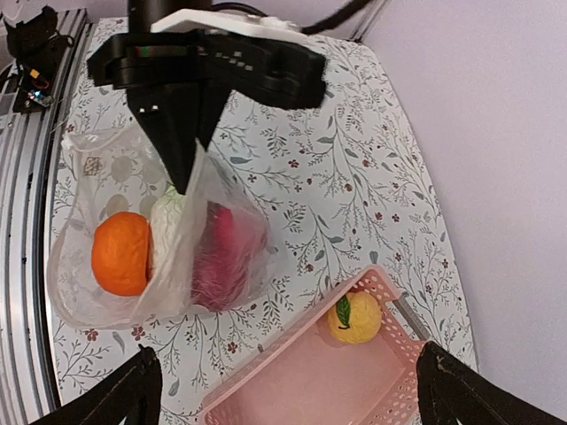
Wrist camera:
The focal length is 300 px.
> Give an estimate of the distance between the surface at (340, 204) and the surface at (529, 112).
Close to 0.383 meters.
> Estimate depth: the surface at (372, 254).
It's 0.483 meters away.
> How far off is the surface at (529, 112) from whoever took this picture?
Somewhere near 0.382 meters.
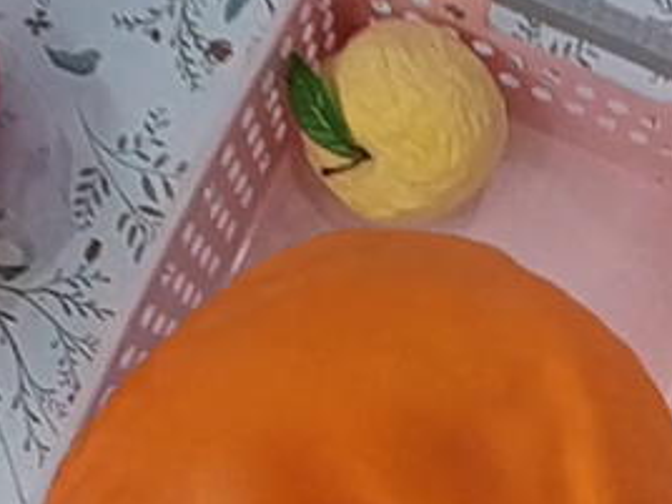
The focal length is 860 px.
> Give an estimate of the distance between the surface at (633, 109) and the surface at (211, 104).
Close to 0.175 meters.
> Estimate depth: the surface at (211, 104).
It's 0.360 meters away.
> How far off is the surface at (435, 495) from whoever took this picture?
Somewhere near 0.069 meters.
